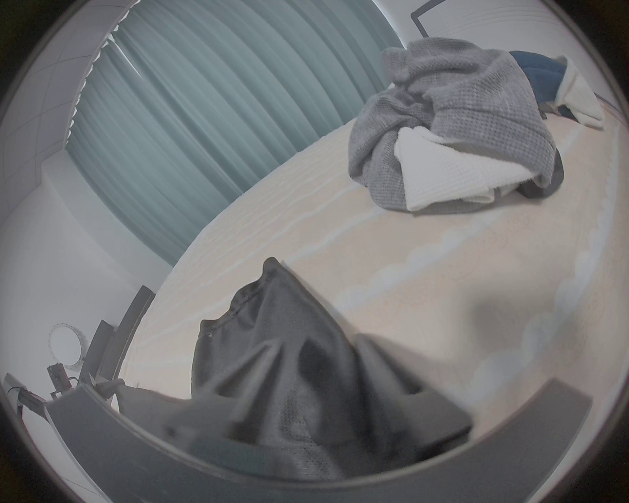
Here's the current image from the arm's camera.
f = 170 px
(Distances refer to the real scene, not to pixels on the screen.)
Input: Please compute the straight-line distance between the point at (203, 121) and the point at (366, 114). Reply in plain English.
Output: That's roughly 149.1 cm.
Input: Please compute the straight-line distance between the point at (234, 172) and the point at (160, 213). Reply in plain English.
Output: That's roughly 106.4 cm.
Input: Please compute the straight-line distance between the point at (181, 158) and the point at (257, 325). Reply in plain English.
Output: That's roughly 174.3 cm.
Input: The point at (366, 114) is how far from the camera? Reply in plain English.
Output: About 16.7 cm.
Input: The point at (230, 182) is how far from the camera? Reply in plain English.
Output: 130.4 cm.
